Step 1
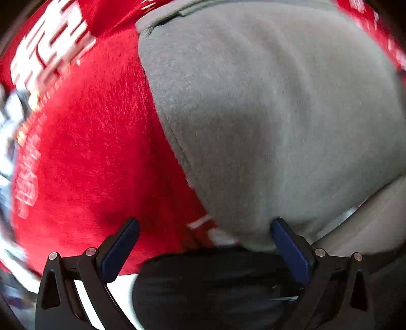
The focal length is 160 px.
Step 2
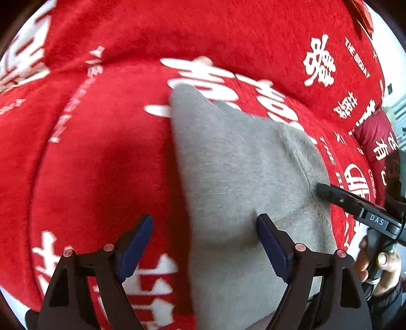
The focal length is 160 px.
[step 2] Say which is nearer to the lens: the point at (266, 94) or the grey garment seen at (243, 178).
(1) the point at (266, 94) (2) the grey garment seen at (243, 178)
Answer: 2
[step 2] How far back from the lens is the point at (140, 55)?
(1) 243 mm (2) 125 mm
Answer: 1
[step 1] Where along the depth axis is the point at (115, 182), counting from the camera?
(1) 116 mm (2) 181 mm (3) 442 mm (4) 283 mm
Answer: 1
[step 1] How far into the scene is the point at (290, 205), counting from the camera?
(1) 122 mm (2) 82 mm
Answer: 1
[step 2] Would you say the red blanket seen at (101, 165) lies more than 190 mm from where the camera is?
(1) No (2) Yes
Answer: 1
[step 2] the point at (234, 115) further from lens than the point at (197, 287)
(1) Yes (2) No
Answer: 1
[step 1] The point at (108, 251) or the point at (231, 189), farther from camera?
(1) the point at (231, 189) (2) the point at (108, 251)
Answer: 1
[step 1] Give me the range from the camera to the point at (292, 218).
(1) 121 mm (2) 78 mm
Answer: 1
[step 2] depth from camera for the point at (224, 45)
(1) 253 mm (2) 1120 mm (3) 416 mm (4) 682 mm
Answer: 1
